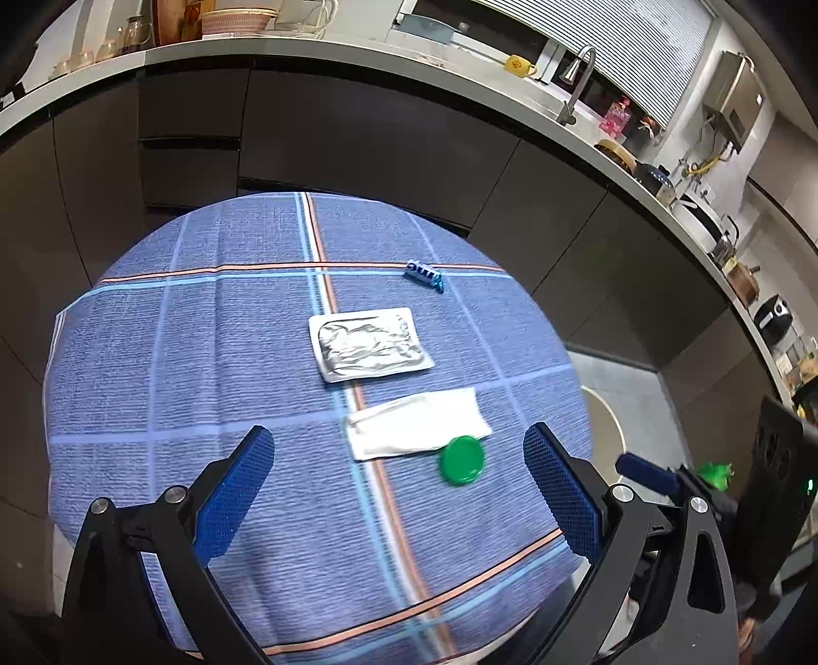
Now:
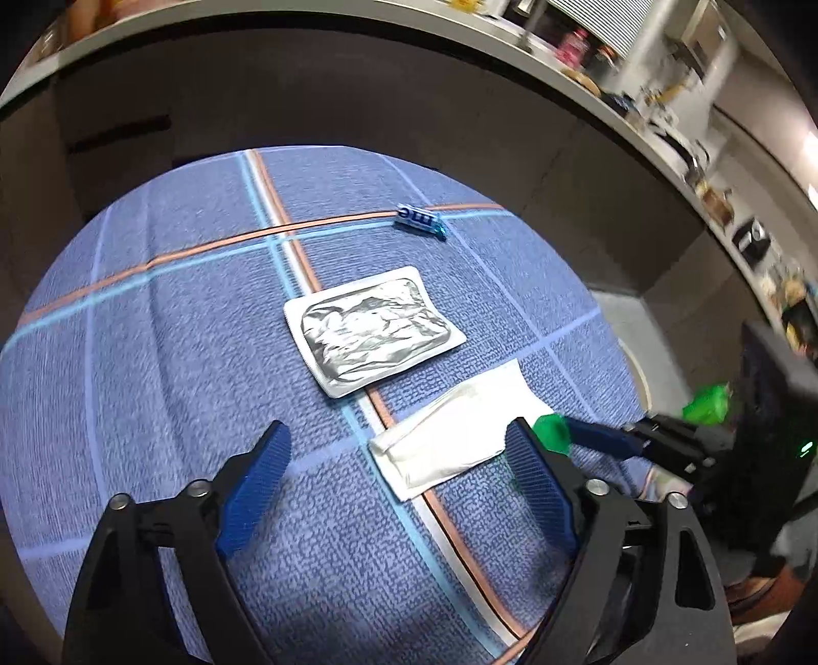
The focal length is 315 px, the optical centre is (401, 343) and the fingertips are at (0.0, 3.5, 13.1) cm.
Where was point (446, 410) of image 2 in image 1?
[403, 410]
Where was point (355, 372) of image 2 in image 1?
[346, 369]
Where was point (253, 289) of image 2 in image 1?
[291, 303]
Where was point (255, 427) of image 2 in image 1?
[272, 390]
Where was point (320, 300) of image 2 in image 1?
[334, 319]
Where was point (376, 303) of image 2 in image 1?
[372, 328]
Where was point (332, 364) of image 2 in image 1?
[332, 362]
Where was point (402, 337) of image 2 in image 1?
[384, 354]
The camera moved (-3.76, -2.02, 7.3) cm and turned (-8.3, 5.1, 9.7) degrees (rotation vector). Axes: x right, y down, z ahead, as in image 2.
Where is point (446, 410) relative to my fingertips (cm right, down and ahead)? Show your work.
Match in image 1: (403, 410)
Lens distortion: small
Corrected for the turn = (403, 410) rotated by (8.3, -5.1, -9.7) degrees = (382, 365)
Disparity in x = 382 - 446 = -64 px
Pixels from centre = 382 - 401 = -19 px
Depth = (focal length * move right - pixels from centre * move ahead) / disparity = (315 * (-3.76) - (-19) * 7.3) / (-64) = (-1184.4 - (-138.7)) / (-64) = -1045.7 / (-64) = 16.3 cm
Right of the camera ≈ 2.4 cm
Down from the camera ≈ 3.6 cm
From the fingertips = (right, down, depth) - fingertips = (2.4, 3.6, 16.3) - (0.0, 3.5, 13.1) = (2.4, 0.1, 3.2) cm
Between the fingers? no
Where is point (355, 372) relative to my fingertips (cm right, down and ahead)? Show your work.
Match in image 1: (346, 369)
Lens distortion: small
Corrected for the turn = (346, 369) rotated by (8.3, -5.1, -9.7) degrees = (318, 335)
Disparity in x = 318 - 355 = -37 px
Pixels from centre = 318 - 401 = -83 px
Depth = (focal length * move right - pixels from centre * move ahead) / disparity = (315 * (-3.76) - (-83) * 7.3) / (-37) = (-1184.4 - (-605.9)) / (-37) = -578.5 / (-37) = 15.6 cm
Right of the camera = (x - centre x) * depth / focal length = (355 - 401) * 15.6 / 315 = -2.3 cm
Down from the camera = (y - centre y) * depth / focal length = (372 - 343) * 15.6 / 315 = 1.4 cm
From the fingertips = (right, down, depth) - fingertips = (-2.3, 1.4, 15.6) - (0.0, 3.5, 13.1) = (-2.3, -2.1, 2.5) cm
Between the fingers? no
